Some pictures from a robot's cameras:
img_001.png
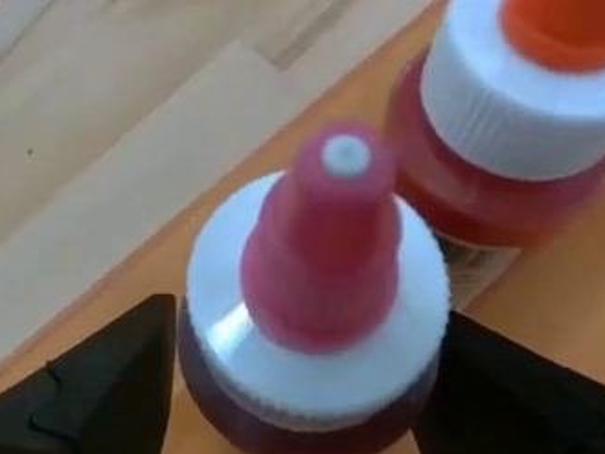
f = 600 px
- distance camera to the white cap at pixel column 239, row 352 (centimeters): 7.4
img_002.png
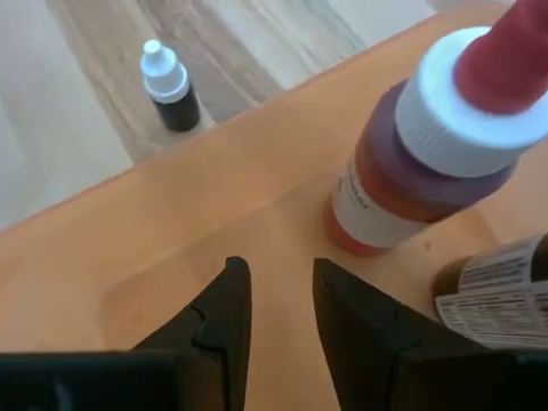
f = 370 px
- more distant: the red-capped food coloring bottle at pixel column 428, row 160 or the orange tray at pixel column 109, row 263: orange tray
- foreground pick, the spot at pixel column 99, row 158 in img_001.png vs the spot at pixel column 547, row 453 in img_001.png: spot at pixel column 547, row 453 in img_001.png
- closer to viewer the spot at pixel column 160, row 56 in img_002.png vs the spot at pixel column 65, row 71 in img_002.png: spot at pixel column 160, row 56 in img_002.png
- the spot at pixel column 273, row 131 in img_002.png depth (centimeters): 17.9
